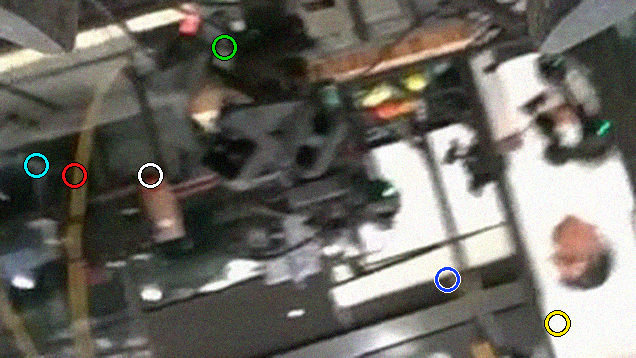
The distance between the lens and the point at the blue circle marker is 4.88 metres.
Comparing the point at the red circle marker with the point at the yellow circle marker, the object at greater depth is the point at the red circle marker.
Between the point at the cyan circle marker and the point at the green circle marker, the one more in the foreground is the point at the green circle marker.
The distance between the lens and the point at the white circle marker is 4.79 metres.
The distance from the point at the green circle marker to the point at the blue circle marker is 4.34 metres.
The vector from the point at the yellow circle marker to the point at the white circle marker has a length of 2.81 metres.
